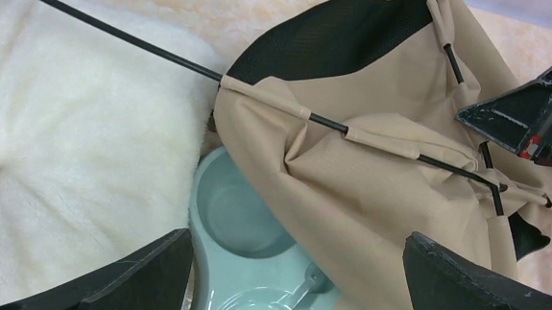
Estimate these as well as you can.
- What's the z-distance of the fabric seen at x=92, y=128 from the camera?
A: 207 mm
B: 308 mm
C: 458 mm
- B: 308 mm
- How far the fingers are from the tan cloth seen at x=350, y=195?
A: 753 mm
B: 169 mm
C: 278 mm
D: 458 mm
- B: 169 mm
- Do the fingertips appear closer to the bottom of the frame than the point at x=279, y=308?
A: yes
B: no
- B: no
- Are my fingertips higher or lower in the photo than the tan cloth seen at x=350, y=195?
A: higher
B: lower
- B: lower
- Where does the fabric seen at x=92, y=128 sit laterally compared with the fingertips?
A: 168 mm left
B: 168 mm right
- A: 168 mm left
